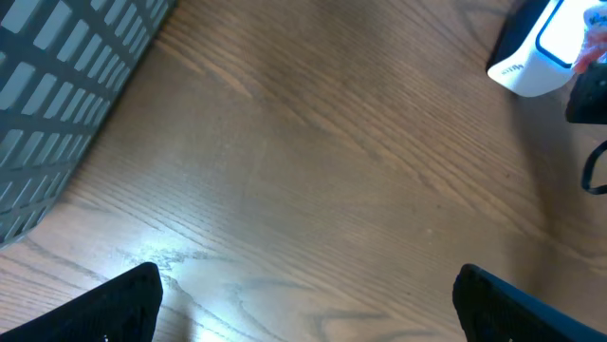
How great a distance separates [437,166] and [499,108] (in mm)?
133

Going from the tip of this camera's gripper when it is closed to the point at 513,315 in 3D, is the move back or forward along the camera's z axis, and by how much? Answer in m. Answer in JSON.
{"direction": "back", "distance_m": 0.027}

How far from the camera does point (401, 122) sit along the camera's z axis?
411 millimetres

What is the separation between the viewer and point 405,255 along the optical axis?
0.417m

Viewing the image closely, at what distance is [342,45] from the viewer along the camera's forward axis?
1.277 ft

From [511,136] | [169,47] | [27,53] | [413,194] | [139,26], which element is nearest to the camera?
[27,53]

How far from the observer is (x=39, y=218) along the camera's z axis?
0.309 meters

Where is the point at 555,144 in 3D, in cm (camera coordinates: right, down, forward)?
(38.7, -4.2, 47.3)

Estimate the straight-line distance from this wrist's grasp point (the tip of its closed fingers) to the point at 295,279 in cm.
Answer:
30.5

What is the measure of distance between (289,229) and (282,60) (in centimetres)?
20.6

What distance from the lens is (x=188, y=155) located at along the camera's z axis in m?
0.350

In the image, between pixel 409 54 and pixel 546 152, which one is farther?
pixel 546 152

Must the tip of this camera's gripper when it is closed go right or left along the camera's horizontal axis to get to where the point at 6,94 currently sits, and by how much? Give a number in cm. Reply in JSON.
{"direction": "left", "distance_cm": 19.7}

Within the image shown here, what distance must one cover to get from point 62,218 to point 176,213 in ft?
0.376

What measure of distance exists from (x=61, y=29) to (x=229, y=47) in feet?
0.561

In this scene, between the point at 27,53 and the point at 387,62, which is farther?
the point at 387,62

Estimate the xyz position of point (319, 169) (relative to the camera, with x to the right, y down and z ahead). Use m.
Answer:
(0.016, -0.003, 0.386)

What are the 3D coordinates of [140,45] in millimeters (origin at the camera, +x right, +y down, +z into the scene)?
(-174, -133, 322)

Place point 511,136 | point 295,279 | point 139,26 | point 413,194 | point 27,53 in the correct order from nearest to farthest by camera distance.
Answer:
1. point 27,53
2. point 139,26
3. point 295,279
4. point 413,194
5. point 511,136

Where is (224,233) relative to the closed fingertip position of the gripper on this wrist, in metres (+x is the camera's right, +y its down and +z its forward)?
(-0.095, 0.038, 0.266)

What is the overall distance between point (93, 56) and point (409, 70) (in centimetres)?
35.6

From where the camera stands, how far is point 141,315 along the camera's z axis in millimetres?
86

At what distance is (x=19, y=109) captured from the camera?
217mm

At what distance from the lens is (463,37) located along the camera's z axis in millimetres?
430

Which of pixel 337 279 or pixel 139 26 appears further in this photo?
pixel 337 279

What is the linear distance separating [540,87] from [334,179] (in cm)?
31.2

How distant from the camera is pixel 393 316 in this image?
0.415m
